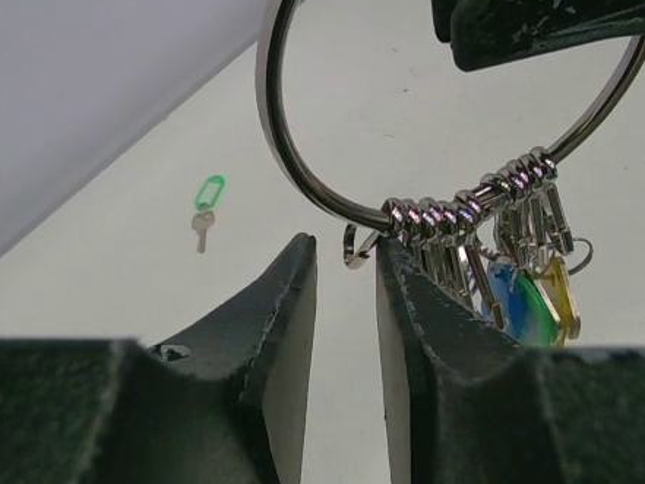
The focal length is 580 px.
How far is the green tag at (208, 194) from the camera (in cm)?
68.7
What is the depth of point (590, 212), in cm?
51.7
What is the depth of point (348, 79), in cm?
71.7
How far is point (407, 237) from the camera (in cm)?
15.2
